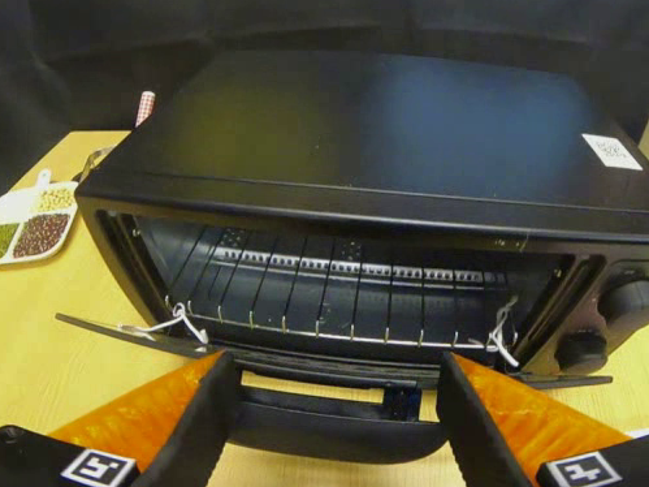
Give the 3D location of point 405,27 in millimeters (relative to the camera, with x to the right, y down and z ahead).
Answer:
(101, -315, 464)

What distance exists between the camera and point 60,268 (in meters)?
0.345

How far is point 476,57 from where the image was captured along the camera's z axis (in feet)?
1.602

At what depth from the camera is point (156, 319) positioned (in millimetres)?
252

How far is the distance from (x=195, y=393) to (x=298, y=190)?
0.328 ft

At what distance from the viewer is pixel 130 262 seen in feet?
0.705

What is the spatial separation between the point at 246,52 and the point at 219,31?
0.231 m

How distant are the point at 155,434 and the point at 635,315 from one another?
212 millimetres

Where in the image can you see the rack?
(340, 289)

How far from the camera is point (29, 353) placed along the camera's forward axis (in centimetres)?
27.7

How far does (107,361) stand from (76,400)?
0.047 meters

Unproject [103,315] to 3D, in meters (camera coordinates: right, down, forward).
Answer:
(-0.182, 0.073, 0.308)

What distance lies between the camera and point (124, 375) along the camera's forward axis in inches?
10.62

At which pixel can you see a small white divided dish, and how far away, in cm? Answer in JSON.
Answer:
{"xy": [22, 228], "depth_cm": 36.0}

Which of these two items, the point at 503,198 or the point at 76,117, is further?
the point at 76,117

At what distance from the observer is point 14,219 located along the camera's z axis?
370mm

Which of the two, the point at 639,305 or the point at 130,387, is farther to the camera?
the point at 130,387

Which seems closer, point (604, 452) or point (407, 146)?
point (604, 452)

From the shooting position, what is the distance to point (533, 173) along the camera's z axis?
18.0 cm
